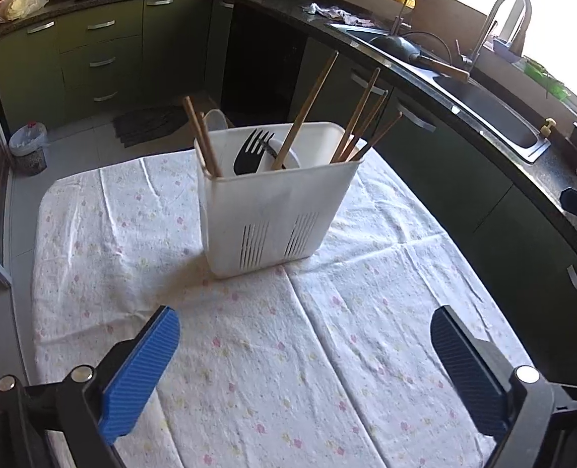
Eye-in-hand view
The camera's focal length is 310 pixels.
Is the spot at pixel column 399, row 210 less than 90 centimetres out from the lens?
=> yes
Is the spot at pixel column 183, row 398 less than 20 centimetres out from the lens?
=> no
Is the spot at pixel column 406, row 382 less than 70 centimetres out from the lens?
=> yes
